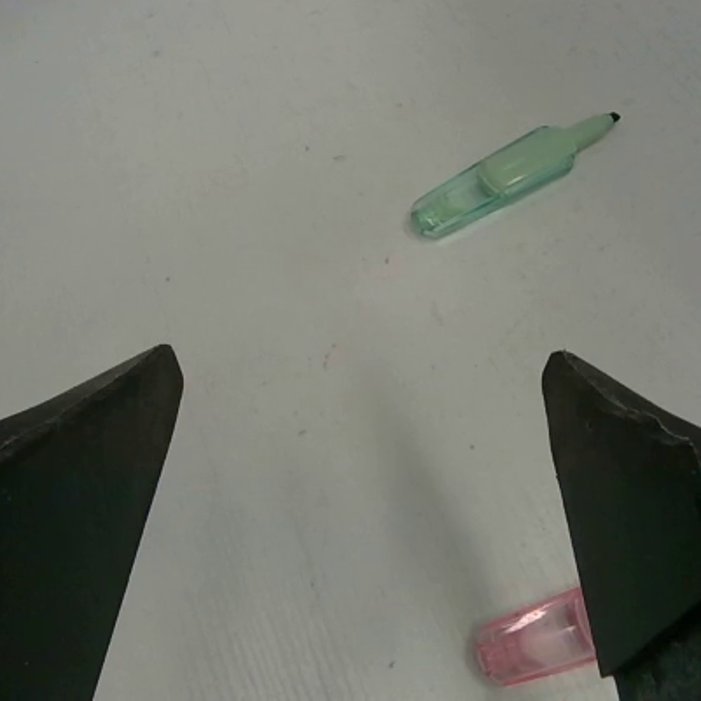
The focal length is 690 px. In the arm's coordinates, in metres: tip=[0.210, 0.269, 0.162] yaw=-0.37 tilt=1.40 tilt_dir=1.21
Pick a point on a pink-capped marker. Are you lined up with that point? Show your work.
Pink-capped marker: at (541, 640)
Spot straight below the gripper: (407, 509)
Offset right in the image ≈ 0.047 m
Offset up in the image ≈ -0.047 m
Image right, in the arm's axes = (cos(yaw), sin(yaw)) = (cos(-0.37), sin(-0.37)) = (0.932, -0.362)
Image up, in the arm's axes = (-sin(yaw), cos(yaw)) = (0.362, 0.932)
Move = offset right × image right + offset up × image up = 0.047 × (0.932, -0.362) + (-0.047) × (0.362, 0.932) = (0.027, -0.061) m
Target = tip + move = (0.210, 0.269) + (0.027, -0.061) = (0.237, 0.208) m
Length of the move = √(0.027² + (-0.061)²) = 0.067 m
Lined up (within 0.02 m)? 0.067 ≥ 0.02, so no
